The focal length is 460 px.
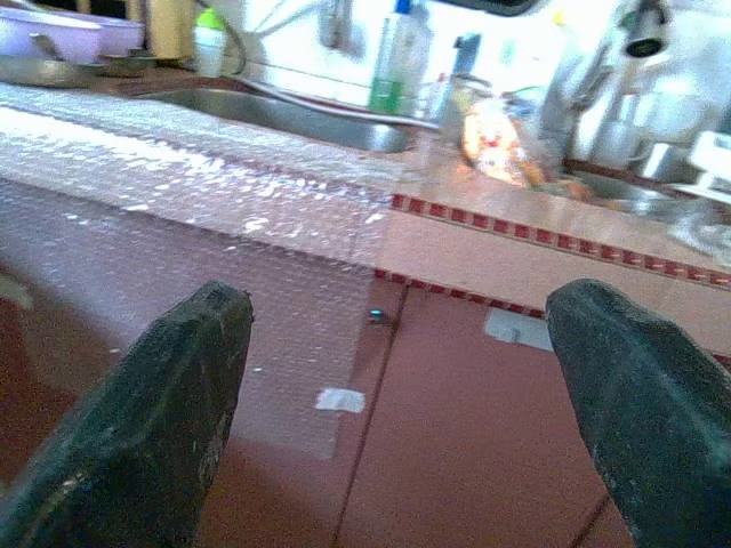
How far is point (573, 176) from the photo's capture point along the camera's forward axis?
2.686 ft

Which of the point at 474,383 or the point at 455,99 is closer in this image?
the point at 474,383

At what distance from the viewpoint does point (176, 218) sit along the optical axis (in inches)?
17.29

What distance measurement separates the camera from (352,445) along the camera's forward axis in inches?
23.73

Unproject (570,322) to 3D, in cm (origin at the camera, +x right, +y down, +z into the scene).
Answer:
(4.1, 1.1, 9.2)

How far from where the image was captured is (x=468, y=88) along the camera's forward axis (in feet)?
2.370

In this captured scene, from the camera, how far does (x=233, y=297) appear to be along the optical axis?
0.090 metres

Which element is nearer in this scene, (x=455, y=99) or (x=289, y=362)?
(x=289, y=362)

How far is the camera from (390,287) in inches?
19.16

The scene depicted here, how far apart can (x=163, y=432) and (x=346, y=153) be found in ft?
1.505

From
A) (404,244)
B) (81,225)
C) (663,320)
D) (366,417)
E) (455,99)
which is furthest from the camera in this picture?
(455,99)

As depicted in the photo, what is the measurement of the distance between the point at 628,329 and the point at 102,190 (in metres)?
0.478

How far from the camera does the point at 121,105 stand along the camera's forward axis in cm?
50.2

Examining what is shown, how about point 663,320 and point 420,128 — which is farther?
point 420,128

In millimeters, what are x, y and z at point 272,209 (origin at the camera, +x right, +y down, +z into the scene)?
(-85, -54, 422)

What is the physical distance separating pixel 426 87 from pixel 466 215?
56.8cm

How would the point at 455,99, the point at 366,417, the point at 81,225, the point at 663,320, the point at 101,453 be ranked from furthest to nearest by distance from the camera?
the point at 455,99 > the point at 366,417 > the point at 81,225 > the point at 663,320 > the point at 101,453

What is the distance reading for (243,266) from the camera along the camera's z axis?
45.6 centimetres

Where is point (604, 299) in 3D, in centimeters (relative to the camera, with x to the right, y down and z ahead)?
(4.5, 0.6, 8.5)

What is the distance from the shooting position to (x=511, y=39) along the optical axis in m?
0.793

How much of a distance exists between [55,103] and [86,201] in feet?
0.348

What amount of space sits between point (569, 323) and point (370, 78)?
0.891 metres

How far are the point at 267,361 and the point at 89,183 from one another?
0.262 metres
